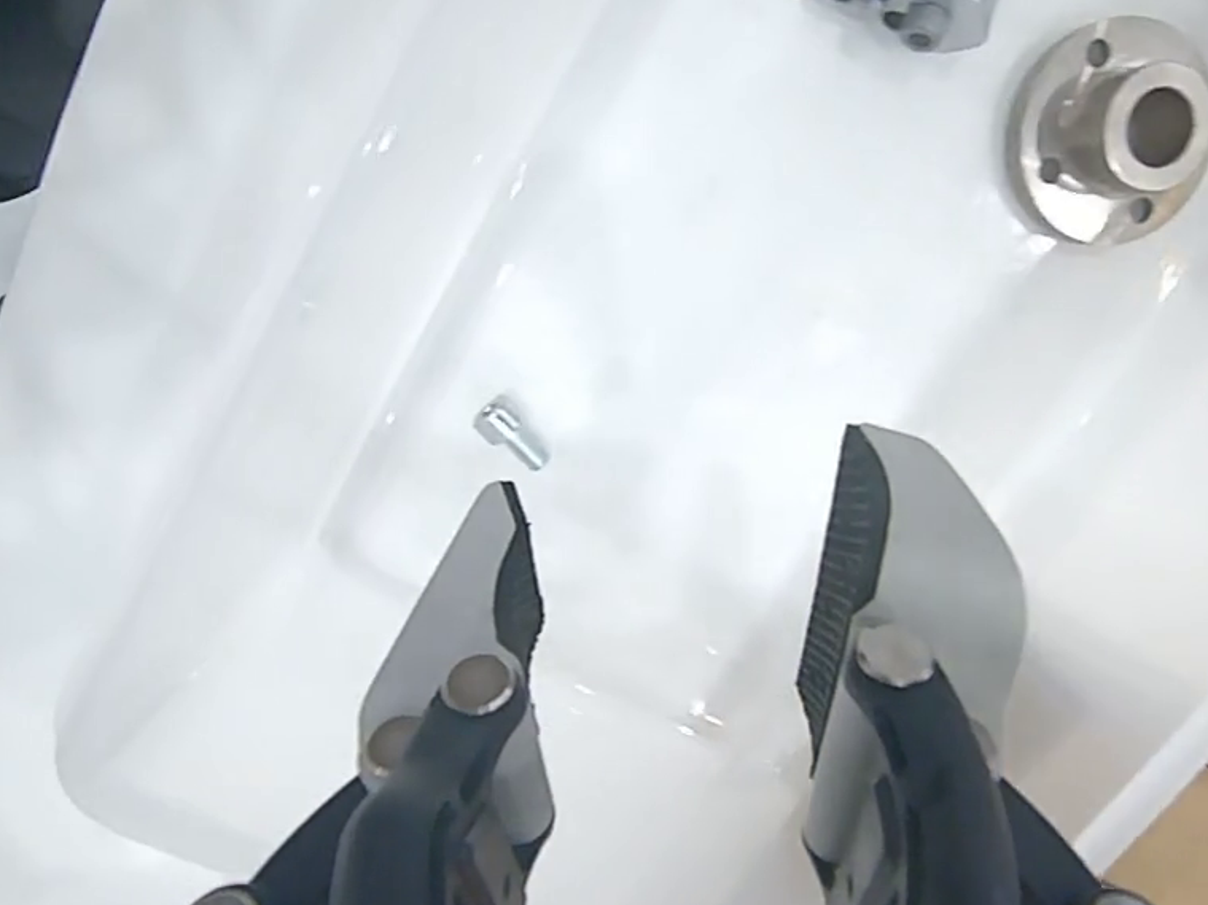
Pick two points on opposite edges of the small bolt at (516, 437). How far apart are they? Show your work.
Actual span ≈ 2.4 cm
Endpoints: (484, 405), (545, 465)
Span in pixels = √((545 - 484)² + (465 - 405)²) = 86 px
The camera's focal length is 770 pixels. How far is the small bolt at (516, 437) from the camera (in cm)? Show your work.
Distance from the camera = focal length × actual span / span in pixels = 770 × 2.4 / 86 = 21.5 cm
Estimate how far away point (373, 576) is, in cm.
22.6
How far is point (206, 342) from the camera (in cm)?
19.9
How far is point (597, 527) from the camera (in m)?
0.23
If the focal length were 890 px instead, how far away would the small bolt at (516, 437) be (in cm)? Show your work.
Distance from the camera = focal length × actual span / span in pixels = 890 × 2.4 / 86 = 24.8 cm
